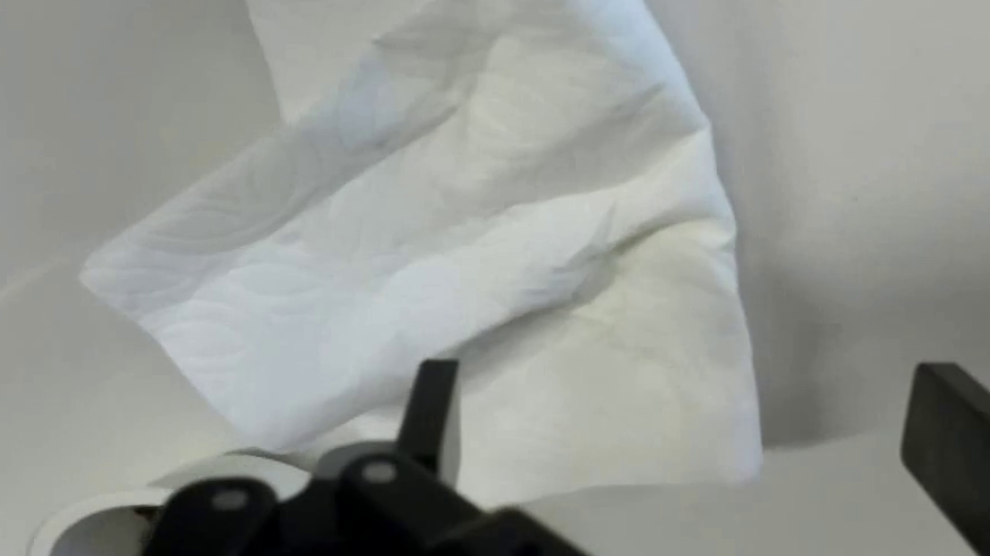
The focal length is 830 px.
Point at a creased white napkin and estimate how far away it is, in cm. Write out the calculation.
Position in the image: (478, 215)
Endpoints: (182, 193), (723, 193)
Apparent size = 723 - 182 = 541 px
Real size ≈ 13.8 cm
Distance from the camera = focal length * real size / apparent size = 830 * 13.8 / 541 = 21.2 cm
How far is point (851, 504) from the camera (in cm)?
28.7
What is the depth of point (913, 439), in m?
0.157
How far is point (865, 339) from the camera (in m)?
0.252
